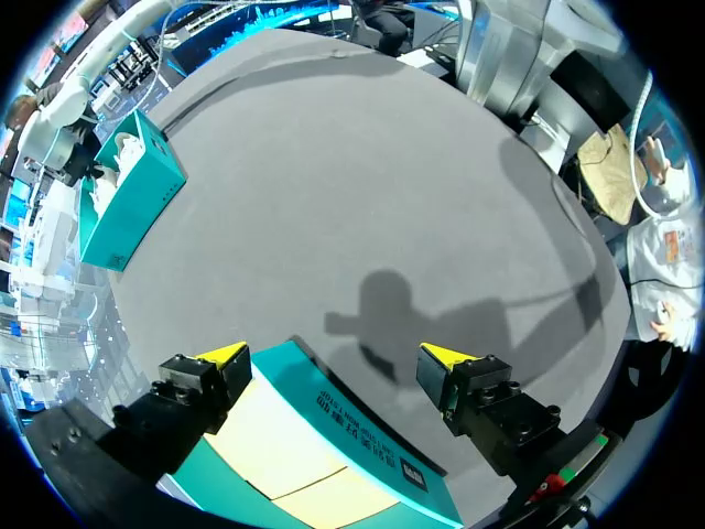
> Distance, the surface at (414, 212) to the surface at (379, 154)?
12.1 centimetres.
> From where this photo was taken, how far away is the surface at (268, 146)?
39.8 centimetres.
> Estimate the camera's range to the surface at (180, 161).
42.5 centimetres.
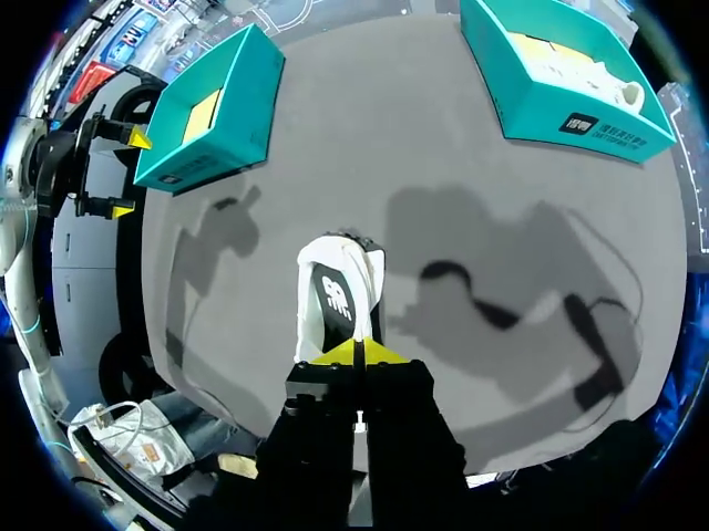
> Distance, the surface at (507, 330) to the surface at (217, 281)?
52.6 centimetres.
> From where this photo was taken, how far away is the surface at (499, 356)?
27.2 centimetres.
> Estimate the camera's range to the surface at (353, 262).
24.8 centimetres.
